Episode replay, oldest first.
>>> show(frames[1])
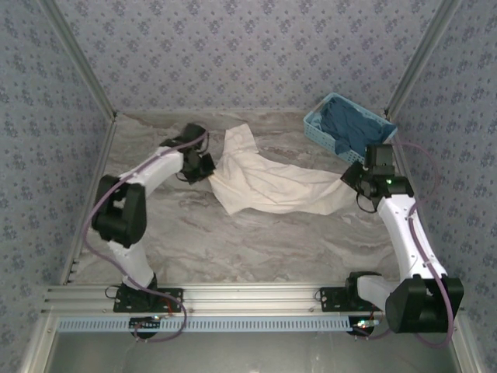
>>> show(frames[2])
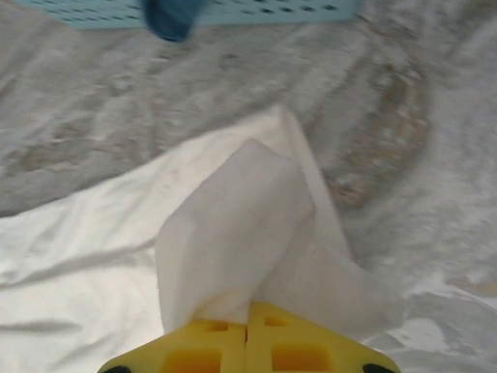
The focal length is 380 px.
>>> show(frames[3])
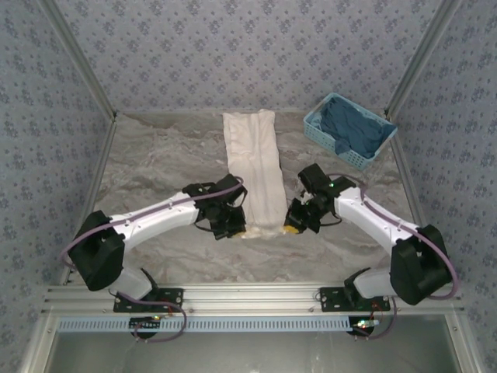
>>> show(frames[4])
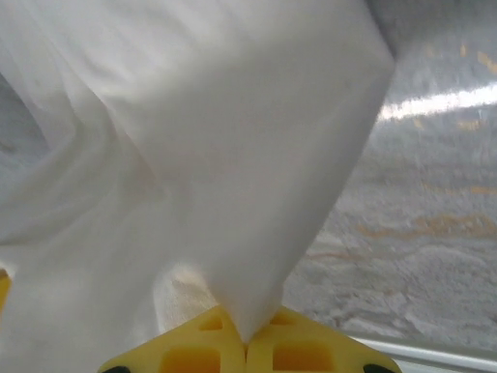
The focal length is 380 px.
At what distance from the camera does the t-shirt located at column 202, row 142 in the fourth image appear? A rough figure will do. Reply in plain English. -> Seen from the camera, the t-shirt located at column 202, row 142 in the fourth image lies at a depth of 172 mm.
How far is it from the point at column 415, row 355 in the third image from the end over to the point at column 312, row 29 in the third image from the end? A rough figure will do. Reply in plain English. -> The 3D distance between the point at column 415, row 355 in the third image from the end and the point at column 312, row 29 in the third image from the end comes to 231 mm.
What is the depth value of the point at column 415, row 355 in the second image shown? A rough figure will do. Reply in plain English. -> The range from the camera to the point at column 415, row 355 in the second image shown is 232 mm.
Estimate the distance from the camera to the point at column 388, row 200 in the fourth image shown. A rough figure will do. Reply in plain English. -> In camera coordinates, the point at column 388, row 200 in the fourth image shown has a depth of 160 mm.
